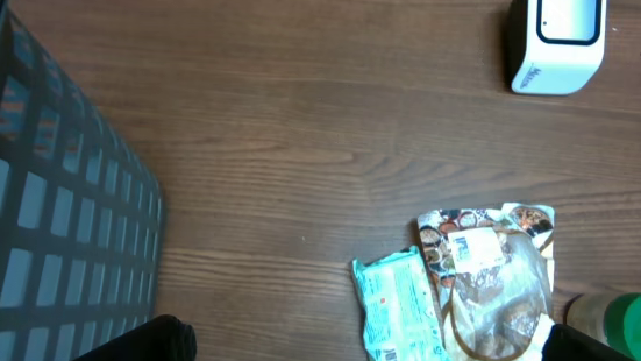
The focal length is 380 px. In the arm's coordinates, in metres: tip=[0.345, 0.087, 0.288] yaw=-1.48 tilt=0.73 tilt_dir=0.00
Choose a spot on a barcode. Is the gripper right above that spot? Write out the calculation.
Barcode: pixel (462, 248)
Spot straight below the gripper: (337, 317)
Gap right in the image ~ 0.120 m
Gap up in the image ~ 0.066 m
Image right, in the arm's axes = (cos(yaw), sin(yaw)) = (cos(-1.48), sin(-1.48)) = (0.091, -0.996)
Image up, in the arm's axes = (-sin(yaw), cos(yaw)) = (0.996, 0.091)
Move = gap right * image right + gap up * image up = 0.120 * (0.091, -0.996) + 0.066 * (0.996, 0.091) = (0.077, -0.114) m
New position = tip + move = (0.345, 0.087) + (0.077, -0.114) = (0.422, -0.027) m
Distance to move = sqrt(0.077**2 + (-0.114)**2) = 0.138 m
Lined up (within 0.02 m)? 0.138 >= 0.02, so no
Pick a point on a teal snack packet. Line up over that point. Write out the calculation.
Teal snack packet: pixel (403, 341)
Spot straight below the gripper: (337, 317)
Gap right in the image ~ 0.062 m
Gap up in the image ~ -0.022 m
Image right, in the arm's axes = (cos(yaw), sin(yaw)) = (cos(-1.48), sin(-1.48)) = (0.091, -0.996)
Image up, in the arm's axes = (-sin(yaw), cos(yaw)) = (0.996, 0.091)
Move = gap right * image right + gap up * image up = 0.062 * (0.091, -0.996) + (-0.022) * (0.996, 0.091) = (-0.016, -0.064) m
New position = tip + move = (0.345, 0.087) + (-0.016, -0.064) = (0.329, 0.023) m
Distance to move = sqrt((-0.016)**2 + (-0.064)**2) = 0.066 m
Lined up to begin with (within 0.02 m)? 0.066 >= 0.02, so no
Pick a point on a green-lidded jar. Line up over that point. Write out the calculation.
Green-lidded jar: pixel (640, 324)
Spot straight below the gripper: (337, 317)
Gap right in the image ~ 0.256 m
Gap up in the image ~ -0.003 m
Image right, in the arm's axes = (cos(yaw), sin(yaw)) = (cos(-1.48), sin(-1.48)) = (0.091, -0.996)
Image up, in the arm's axes = (-sin(yaw), cos(yaw)) = (0.996, 0.091)
Move = gap right * image right + gap up * image up = 0.256 * (0.091, -0.996) + (-0.003) * (0.996, 0.091) = (0.020, -0.255) m
New position = tip + move = (0.345, 0.087) + (0.020, -0.255) = (0.365, -0.168) m
Distance to move = sqrt(0.020**2 + (-0.255)**2) = 0.256 m
Lined up to begin with (within 0.02 m)? 0.256 >= 0.02, so no
